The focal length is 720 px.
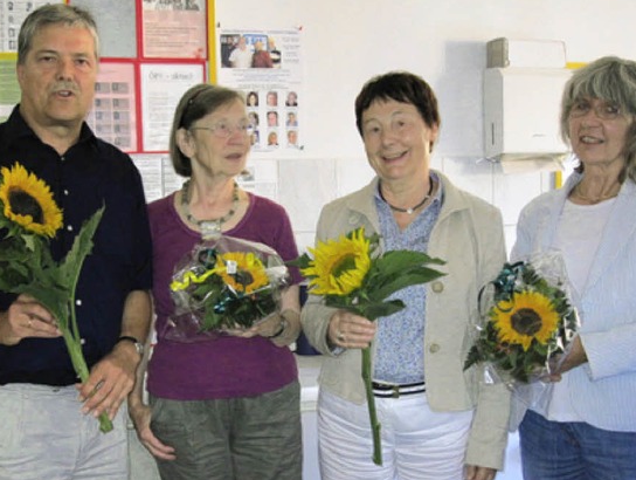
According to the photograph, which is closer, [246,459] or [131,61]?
[246,459]

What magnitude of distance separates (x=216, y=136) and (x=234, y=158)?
7 centimetres

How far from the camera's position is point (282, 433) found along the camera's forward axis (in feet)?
5.50

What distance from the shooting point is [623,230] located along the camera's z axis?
1536mm

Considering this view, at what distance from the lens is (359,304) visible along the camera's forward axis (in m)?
1.38

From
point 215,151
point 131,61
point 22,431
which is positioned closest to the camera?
point 22,431

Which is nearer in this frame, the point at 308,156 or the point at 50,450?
the point at 50,450

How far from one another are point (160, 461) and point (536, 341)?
90 centimetres

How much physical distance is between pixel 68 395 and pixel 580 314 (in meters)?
1.10

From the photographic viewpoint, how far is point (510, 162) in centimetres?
281

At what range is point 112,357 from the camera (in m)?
1.53

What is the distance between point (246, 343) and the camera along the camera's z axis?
1.69 m

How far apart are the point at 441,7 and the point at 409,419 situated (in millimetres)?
1785

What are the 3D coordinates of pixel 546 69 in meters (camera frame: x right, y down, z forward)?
(0.87, -0.65, 2.75)

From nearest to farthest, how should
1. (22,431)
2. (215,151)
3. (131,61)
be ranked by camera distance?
(22,431)
(215,151)
(131,61)

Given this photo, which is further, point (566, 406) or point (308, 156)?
point (308, 156)

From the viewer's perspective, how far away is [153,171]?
103 inches

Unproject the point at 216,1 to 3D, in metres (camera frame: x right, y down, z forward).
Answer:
(-0.36, -0.85, 2.58)

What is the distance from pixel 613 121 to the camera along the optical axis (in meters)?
1.58

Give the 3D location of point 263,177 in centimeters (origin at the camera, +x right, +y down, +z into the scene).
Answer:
(-20, -23, 268)

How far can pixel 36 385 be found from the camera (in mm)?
1491

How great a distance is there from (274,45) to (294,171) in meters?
0.46

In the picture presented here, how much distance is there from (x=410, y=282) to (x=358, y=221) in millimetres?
326
